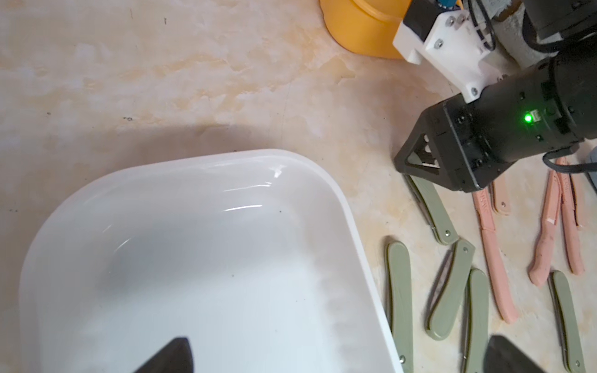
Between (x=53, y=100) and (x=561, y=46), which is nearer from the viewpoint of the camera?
(x=561, y=46)

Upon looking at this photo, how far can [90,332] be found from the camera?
0.648ft

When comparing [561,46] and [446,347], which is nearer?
[561,46]

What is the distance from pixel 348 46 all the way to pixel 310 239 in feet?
0.670

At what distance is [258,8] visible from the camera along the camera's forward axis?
32.0cm

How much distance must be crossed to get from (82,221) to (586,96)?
27.5cm

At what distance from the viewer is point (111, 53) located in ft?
0.848

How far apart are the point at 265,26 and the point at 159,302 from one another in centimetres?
24.9

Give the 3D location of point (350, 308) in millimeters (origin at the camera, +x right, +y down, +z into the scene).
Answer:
(39, 81, 221)

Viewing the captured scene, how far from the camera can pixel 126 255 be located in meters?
0.217

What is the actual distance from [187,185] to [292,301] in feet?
0.361

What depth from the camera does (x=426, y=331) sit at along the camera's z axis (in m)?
0.266

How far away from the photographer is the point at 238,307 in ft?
0.747

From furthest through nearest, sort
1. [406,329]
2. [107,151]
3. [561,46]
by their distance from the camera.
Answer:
[406,329] > [107,151] > [561,46]

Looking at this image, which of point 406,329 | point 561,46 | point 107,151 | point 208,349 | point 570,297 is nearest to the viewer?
point 561,46

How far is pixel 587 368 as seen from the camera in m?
0.310

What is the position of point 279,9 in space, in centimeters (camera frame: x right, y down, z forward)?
(-1.8, -17.5, 32.9)

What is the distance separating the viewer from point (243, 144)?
0.882 ft

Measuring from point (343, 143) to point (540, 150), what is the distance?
0.533 ft

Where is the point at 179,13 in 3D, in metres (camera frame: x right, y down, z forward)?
(-0.104, -0.146, 0.289)

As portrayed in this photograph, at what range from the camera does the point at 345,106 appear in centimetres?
31.8

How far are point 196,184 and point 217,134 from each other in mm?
69

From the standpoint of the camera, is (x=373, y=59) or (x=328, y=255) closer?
(x=328, y=255)
